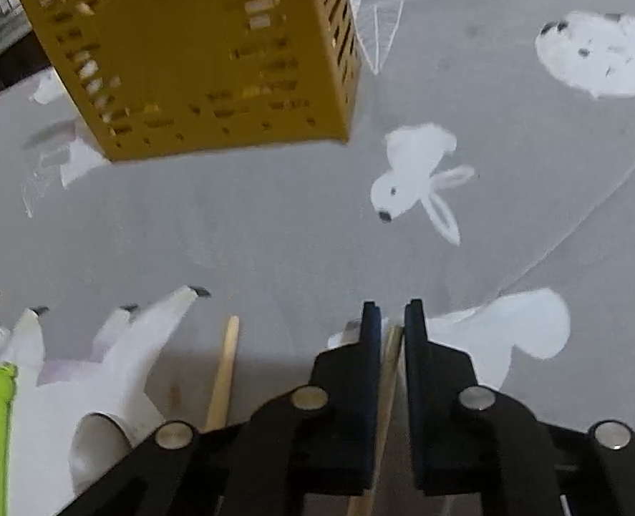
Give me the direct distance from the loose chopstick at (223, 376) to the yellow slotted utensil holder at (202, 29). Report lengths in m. Roughly 0.138 m.
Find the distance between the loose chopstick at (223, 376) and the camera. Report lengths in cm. Roughly 14.7 cm.
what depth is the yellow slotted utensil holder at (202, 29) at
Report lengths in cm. Roughly 16.6 cm.
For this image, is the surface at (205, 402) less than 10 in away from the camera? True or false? True.
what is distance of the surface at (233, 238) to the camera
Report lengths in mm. Roughly 184 mm.
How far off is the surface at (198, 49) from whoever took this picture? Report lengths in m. Roughly 0.175 m.
